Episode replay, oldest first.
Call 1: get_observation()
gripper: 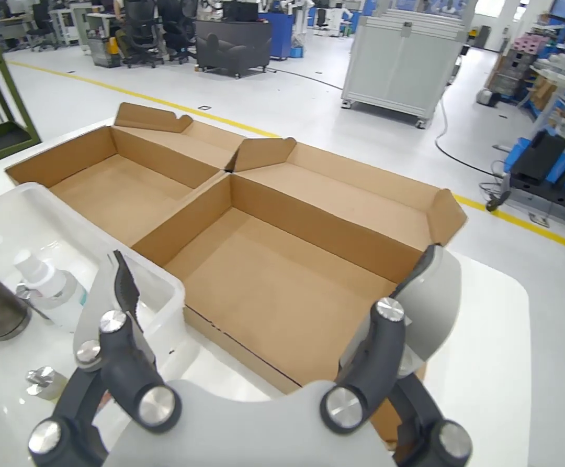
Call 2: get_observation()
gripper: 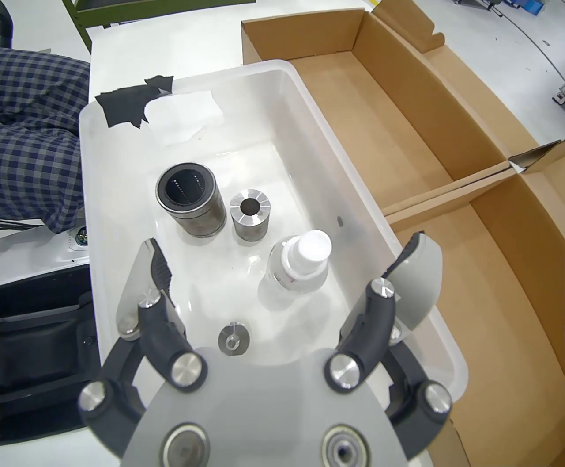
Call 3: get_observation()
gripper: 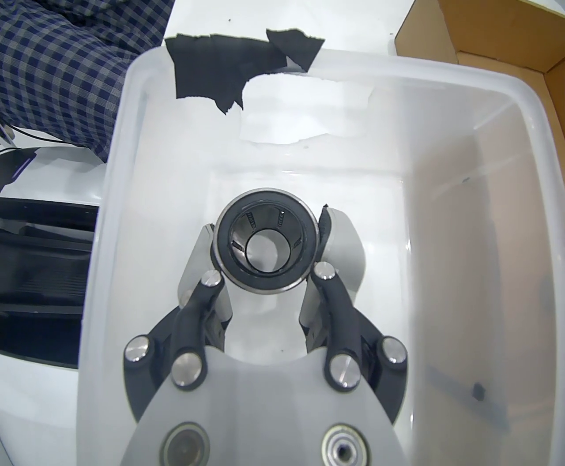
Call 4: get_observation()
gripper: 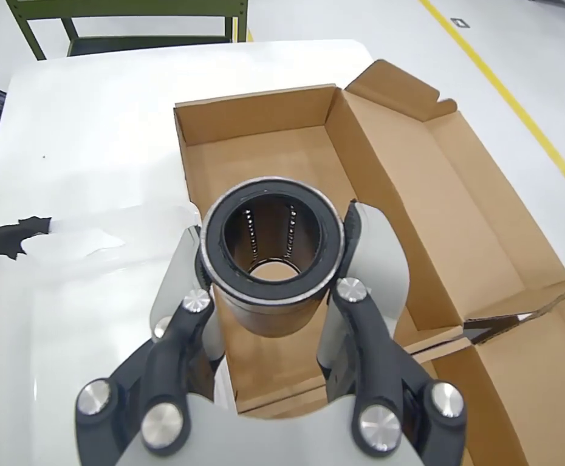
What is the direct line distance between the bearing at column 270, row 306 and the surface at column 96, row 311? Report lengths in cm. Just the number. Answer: 27.3
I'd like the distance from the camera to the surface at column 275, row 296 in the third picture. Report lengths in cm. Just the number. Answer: 16.3
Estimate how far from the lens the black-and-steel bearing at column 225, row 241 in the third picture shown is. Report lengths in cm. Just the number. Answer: 10.7
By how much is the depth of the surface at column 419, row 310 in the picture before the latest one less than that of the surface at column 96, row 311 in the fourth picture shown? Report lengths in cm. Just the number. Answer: 13.5
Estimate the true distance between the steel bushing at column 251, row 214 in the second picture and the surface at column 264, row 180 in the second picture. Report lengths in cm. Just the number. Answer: 7.3
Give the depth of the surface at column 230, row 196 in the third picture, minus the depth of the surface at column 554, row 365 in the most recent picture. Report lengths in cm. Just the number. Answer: -11.1
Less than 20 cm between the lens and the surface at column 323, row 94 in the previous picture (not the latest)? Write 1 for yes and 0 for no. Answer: 1
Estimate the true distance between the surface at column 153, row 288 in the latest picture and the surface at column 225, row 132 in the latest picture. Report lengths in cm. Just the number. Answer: 21.3
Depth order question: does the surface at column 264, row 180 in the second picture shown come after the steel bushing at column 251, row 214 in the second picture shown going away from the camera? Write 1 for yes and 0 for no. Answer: 1
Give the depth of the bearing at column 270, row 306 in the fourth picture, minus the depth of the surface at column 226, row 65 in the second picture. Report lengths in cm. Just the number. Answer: -24.1
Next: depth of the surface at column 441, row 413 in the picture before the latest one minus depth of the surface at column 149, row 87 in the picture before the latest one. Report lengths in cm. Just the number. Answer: 3.1
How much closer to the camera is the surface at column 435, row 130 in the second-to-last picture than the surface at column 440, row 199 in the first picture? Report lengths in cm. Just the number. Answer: 33.2
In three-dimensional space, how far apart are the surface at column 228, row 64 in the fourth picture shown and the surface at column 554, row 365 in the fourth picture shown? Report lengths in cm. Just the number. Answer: 58.5
